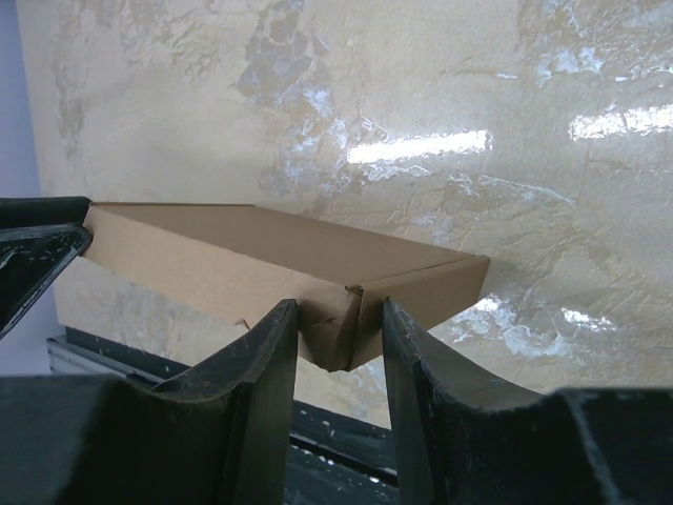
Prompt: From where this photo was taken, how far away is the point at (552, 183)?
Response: 8.4 inches

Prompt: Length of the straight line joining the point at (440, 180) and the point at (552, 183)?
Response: 2.5 inches

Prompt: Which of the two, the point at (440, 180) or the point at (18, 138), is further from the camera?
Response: the point at (18, 138)

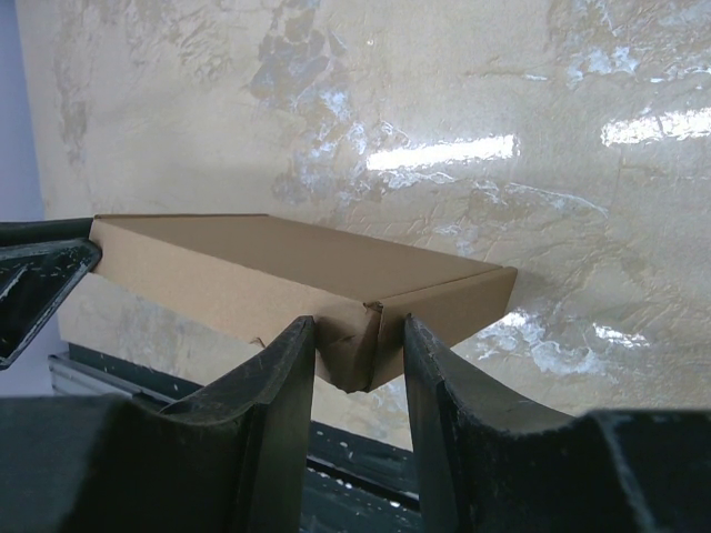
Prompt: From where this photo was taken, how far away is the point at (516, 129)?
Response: 9.0 inches

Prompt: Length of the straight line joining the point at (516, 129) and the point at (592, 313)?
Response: 4.0 inches

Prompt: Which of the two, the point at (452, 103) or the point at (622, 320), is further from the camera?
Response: the point at (452, 103)

